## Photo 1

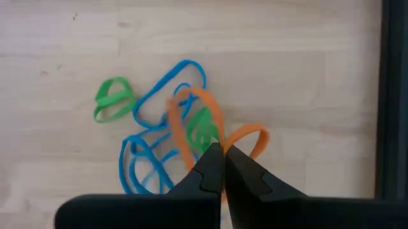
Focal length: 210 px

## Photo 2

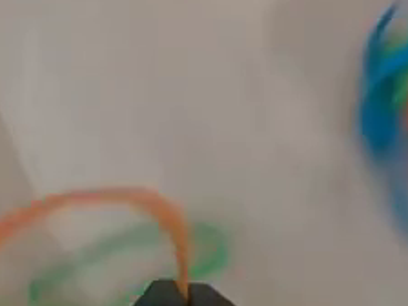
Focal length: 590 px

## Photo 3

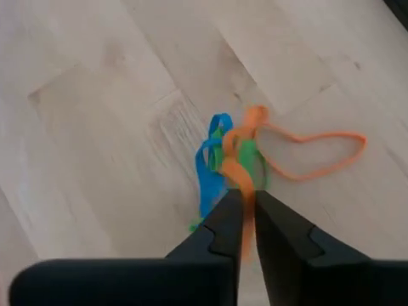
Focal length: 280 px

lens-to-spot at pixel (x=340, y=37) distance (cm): 18.7
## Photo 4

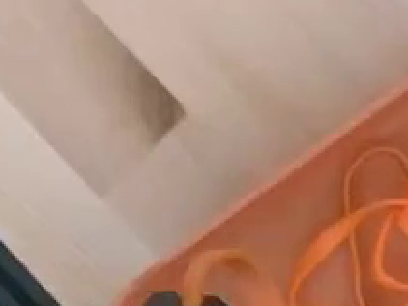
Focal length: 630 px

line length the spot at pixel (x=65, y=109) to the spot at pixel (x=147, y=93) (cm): 3.3
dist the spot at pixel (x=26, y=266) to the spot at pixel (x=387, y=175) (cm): 14.1
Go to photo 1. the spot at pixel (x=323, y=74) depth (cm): 17.4
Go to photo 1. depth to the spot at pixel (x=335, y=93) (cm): 17.5
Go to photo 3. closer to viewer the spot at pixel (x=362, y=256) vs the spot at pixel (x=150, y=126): spot at pixel (x=362, y=256)
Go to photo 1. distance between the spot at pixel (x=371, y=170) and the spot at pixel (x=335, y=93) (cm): 7.5
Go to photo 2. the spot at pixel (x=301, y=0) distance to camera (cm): 23.9
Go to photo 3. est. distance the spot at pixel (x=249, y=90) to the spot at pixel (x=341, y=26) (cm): 8.1
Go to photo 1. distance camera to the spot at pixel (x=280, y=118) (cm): 17.7
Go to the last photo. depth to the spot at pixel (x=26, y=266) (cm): 24.6
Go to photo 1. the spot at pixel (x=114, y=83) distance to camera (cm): 17.7
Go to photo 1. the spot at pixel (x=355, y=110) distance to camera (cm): 17.5
